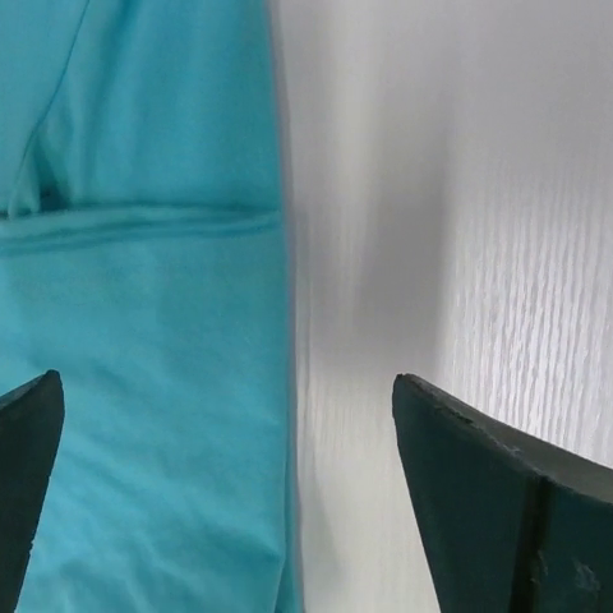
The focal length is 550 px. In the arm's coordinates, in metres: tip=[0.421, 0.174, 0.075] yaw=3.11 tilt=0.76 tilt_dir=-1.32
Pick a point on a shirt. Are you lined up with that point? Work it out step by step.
Shirt: pixel (121, 332)
Where the gripper would land if lowered vertically: (267, 346)
Gap right in the picture ~ -0.057 m
Gap up in the picture ~ 0.002 m
Picture right, in the arm's axes = (cos(yaw), sin(yaw)) = (cos(3.11), sin(3.11)) = (-1.000, 0.032)
Picture up, in the arm's axes = (-sin(yaw), cos(yaw)) = (-0.032, -1.000)
Move = gap right * picture right + gap up * picture up = -0.057 * (-1.000, 0.032) + 0.002 * (-0.032, -1.000) = (0.057, -0.004) m
New position = tip + move = (0.421, 0.174) + (0.057, -0.004) = (0.478, 0.170) m
Distance to move = sqrt(0.057**2 + (-0.004)**2) = 0.057 m
Lined up (within 0.02 m)? 0.057 >= 0.02, so no
